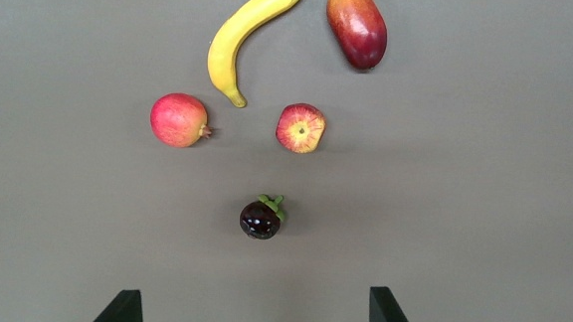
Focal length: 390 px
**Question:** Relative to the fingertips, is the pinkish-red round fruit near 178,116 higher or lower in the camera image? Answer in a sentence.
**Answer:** In the camera image, the pinkish-red round fruit near 178,116 appears higher than the fingertips.

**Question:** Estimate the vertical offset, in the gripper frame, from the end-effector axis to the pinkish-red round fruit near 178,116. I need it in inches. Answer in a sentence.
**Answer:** The TCP, moving up or down in gripper coordinates to center on the pinkish-red round fruit near 178,116, needs to go 3.0 inches up.

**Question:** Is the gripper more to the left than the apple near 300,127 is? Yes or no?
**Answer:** yes

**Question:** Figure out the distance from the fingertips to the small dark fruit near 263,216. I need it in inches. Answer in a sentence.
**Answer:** It's 15.8 inches.

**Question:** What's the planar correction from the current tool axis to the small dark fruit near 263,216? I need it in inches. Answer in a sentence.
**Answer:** To center the small dark fruit near 263,216 on the tool axis, the gripper moves 0.7 inches left and 2.6 inches down.

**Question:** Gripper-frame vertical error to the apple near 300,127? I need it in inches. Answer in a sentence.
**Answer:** In the gripper's own frame, the vertical correction needed to align with the apple near 300,127 is 2.5 inches up.

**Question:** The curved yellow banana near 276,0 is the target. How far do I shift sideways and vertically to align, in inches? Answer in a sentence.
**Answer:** The move is 0.0 inches right and 9.0 inches up.

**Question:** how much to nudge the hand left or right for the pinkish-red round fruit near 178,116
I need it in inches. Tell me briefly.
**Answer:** 5.1 inches left or so.

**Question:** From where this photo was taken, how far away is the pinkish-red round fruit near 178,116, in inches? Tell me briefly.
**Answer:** 20.5 inches or so.

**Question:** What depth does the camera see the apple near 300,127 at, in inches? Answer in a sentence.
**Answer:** It's 20.2 inches away.

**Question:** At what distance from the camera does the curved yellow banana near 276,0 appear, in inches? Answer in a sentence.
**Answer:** That's 19.7 inches.

